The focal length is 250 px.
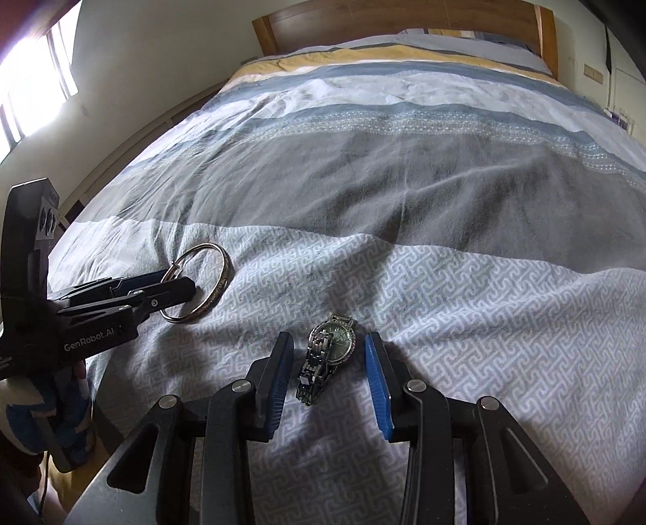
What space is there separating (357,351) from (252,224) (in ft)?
0.40

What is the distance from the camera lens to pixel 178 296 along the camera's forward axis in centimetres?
14.0

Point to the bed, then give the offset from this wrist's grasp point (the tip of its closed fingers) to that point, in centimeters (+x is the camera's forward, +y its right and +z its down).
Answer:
(403, 181), offset (3.3, 5.2, -10.3)

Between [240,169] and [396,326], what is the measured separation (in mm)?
228

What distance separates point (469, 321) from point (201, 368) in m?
0.14

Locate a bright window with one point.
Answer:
[28,81]

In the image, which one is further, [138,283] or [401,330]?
[138,283]

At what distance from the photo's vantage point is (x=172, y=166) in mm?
352

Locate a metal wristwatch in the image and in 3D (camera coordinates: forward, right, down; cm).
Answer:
[329, 351], at (10.8, 0.1, 3.4)

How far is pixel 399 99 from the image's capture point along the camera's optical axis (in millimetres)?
296

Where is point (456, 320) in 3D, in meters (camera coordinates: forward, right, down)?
(0.099, 0.057, 0.020)

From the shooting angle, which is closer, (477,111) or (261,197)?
(261,197)

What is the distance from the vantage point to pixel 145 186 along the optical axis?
33.7 centimetres

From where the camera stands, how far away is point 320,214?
0.16 metres

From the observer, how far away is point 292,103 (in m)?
0.39

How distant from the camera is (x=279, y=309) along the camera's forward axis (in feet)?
0.42

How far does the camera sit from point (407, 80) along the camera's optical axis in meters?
0.38

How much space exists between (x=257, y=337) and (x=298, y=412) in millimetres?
45

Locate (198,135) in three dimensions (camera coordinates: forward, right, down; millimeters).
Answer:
(458, -305, -328)

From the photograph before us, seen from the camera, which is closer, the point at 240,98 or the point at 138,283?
the point at 138,283
